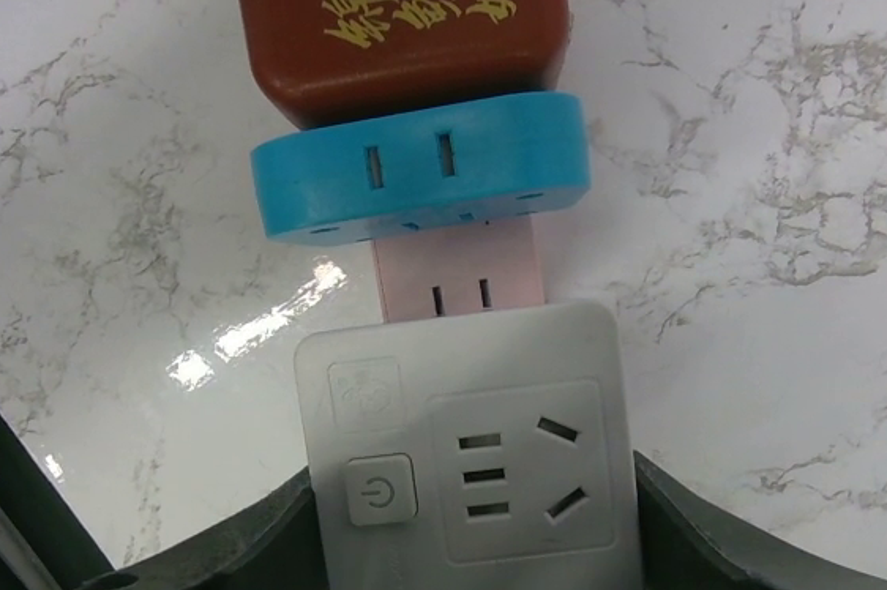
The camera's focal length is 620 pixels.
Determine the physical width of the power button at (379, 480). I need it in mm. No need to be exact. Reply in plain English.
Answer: The breadth of the power button at (379, 480) is about 12 mm.
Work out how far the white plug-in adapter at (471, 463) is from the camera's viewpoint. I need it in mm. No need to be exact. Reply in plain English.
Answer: In this image, the depth of the white plug-in adapter at (471, 463) is roughly 111 mm.
